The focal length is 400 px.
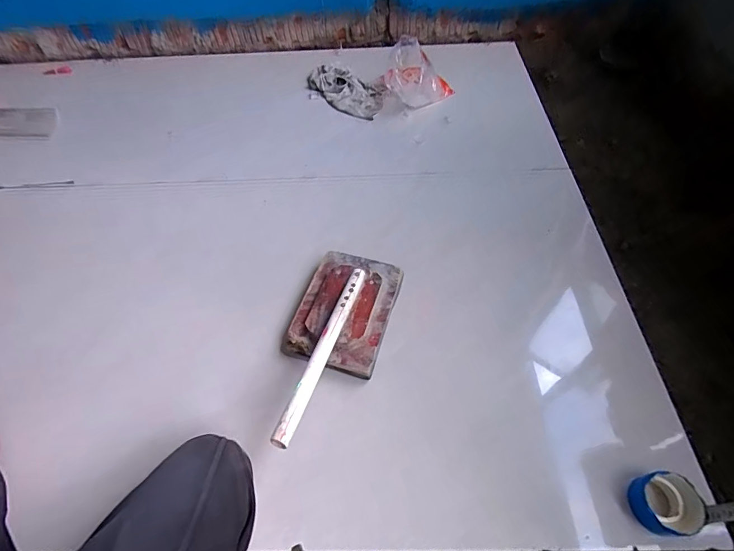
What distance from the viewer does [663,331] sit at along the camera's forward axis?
2.337 ft

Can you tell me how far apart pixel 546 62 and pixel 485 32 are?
0.748ft

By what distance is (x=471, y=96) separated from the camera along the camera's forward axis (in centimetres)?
115.5

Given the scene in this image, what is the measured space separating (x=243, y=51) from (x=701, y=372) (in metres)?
1.48

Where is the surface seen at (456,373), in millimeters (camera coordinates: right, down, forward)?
(155, 169, 688)

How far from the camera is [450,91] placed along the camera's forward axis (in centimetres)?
115.0

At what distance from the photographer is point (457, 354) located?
2.311 ft

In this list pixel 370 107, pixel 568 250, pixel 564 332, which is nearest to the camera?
pixel 564 332

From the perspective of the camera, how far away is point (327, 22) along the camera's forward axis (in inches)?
50.95

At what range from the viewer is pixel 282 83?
3.952 feet

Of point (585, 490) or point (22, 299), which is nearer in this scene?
point (585, 490)

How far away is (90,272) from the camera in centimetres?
95.5

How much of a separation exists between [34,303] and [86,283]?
0.12 m

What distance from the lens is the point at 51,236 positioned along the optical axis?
0.96 m

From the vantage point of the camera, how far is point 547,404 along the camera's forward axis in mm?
641

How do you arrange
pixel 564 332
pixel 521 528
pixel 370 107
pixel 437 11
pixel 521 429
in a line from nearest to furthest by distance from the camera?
pixel 521 528 < pixel 521 429 < pixel 564 332 < pixel 370 107 < pixel 437 11

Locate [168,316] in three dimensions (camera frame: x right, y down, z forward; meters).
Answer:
(-0.446, 0.093, 0.892)

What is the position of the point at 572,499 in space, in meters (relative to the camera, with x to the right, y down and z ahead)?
(0.291, 0.318, 0.563)

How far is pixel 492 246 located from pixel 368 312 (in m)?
0.31

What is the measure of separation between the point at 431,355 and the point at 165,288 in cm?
64.4

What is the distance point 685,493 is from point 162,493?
674 mm

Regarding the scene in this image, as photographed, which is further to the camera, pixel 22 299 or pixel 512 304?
pixel 22 299

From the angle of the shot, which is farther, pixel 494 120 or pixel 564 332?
pixel 494 120
